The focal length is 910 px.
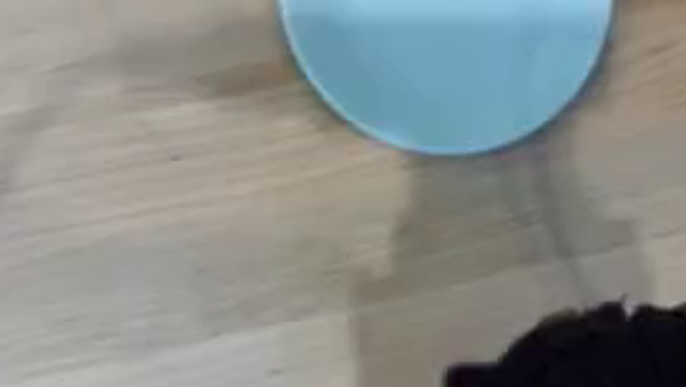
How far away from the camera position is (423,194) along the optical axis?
1.079 ft

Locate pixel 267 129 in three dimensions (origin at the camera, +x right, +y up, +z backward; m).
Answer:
(-0.026, 0.022, -0.327)

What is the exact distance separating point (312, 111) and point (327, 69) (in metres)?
0.017

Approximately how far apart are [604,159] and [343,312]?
110 mm

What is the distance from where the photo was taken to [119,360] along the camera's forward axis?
0.332 meters

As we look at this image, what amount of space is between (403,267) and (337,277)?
2.4 cm

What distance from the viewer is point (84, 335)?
33.1cm

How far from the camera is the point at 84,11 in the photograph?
12.75 inches

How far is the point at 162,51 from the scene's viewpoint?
325 mm

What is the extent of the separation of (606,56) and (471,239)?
0.082 metres

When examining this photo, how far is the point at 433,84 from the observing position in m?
0.321

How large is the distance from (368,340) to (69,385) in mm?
108

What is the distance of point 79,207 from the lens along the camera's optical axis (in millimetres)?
328

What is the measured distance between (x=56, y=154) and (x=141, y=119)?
32mm

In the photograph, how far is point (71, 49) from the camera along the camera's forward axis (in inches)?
12.78

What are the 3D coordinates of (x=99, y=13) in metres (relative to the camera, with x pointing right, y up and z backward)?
(-0.082, 0.060, -0.324)

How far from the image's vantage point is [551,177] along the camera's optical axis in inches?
12.94

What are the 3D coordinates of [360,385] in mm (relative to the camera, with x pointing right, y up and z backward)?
(7, -71, -333)
